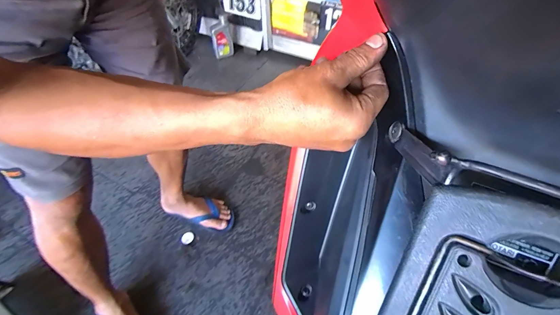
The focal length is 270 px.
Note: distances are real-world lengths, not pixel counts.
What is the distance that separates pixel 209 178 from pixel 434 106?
92.6cm

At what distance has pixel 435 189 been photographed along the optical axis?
173mm

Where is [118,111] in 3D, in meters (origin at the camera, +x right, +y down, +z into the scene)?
(-0.134, -0.038, 0.224)

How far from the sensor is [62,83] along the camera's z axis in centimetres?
23.9

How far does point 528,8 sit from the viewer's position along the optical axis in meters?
0.125

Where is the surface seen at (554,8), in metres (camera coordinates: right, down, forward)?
(0.115, -0.062, 0.114)

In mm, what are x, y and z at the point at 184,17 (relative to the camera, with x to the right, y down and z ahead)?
(-519, -759, 1472)

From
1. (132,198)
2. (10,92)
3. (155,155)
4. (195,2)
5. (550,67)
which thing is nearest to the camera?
(550,67)

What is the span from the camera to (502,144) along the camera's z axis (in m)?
0.177

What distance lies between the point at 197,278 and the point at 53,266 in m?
0.374

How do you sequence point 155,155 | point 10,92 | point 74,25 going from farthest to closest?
point 155,155, point 74,25, point 10,92

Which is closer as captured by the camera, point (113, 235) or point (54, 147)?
point (54, 147)

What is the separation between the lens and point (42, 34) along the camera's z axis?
387mm

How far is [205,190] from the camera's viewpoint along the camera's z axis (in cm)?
100.4

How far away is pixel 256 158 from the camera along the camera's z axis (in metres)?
1.112

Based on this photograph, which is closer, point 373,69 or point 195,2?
point 373,69

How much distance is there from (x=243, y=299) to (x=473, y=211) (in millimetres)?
769

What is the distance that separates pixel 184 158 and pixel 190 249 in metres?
0.319

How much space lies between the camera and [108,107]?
0.731 feet

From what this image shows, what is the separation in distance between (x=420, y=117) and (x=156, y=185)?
1.002 meters

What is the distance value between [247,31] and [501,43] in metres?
1.525

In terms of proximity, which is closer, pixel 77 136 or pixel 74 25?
pixel 77 136

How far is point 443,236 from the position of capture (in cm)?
16.8
